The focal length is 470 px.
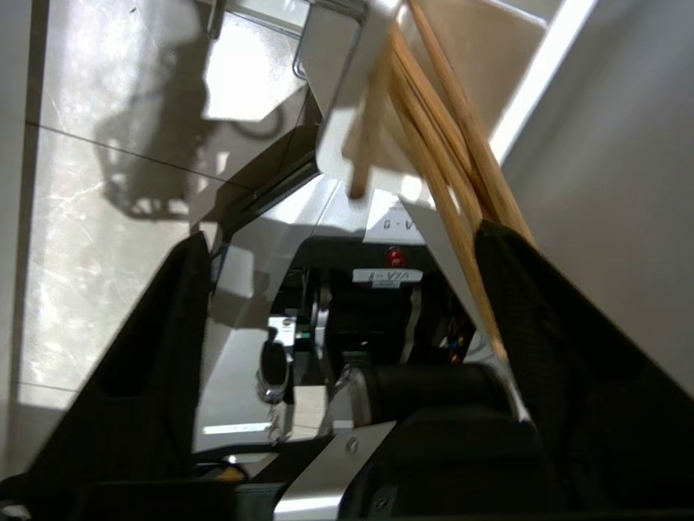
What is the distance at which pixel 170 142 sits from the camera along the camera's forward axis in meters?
0.737

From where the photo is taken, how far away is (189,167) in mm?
766

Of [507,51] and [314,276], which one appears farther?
[314,276]

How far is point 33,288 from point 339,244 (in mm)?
620

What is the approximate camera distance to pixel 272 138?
0.770 meters

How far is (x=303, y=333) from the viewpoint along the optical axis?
793mm

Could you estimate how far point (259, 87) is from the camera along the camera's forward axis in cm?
72.5

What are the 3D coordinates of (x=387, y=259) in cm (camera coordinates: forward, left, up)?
(66.4, -5.3, 0.1)

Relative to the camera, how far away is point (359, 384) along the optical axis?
50.0 centimetres

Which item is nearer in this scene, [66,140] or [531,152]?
[531,152]

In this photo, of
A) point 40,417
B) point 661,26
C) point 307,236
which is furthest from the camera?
point 40,417

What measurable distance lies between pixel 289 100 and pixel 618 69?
614mm

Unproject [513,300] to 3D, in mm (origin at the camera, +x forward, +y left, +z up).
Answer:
(113, -38, -9)

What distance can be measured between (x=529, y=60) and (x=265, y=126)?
621 mm

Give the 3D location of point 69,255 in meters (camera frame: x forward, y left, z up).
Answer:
(0.806, 0.508, 0.010)

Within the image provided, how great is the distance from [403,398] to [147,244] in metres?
0.575

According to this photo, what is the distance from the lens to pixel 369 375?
1.661ft

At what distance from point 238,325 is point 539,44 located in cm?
56.0

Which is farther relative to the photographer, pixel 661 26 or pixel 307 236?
pixel 307 236

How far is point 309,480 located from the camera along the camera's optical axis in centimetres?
36.3

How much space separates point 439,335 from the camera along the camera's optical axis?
0.793m

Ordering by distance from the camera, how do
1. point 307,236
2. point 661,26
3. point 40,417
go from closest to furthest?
point 661,26, point 307,236, point 40,417

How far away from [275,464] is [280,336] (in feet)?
1.209
